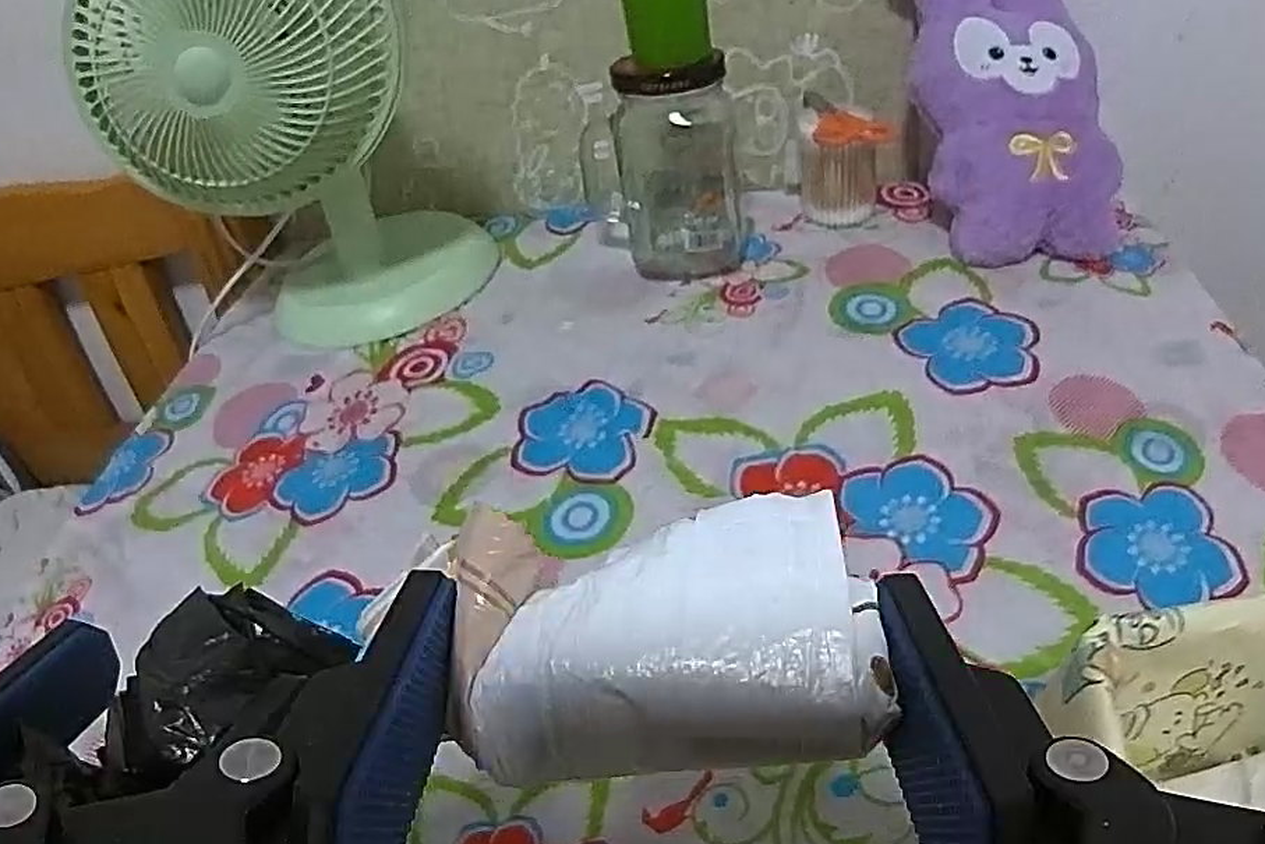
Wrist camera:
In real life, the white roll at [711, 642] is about 5.0cm long.
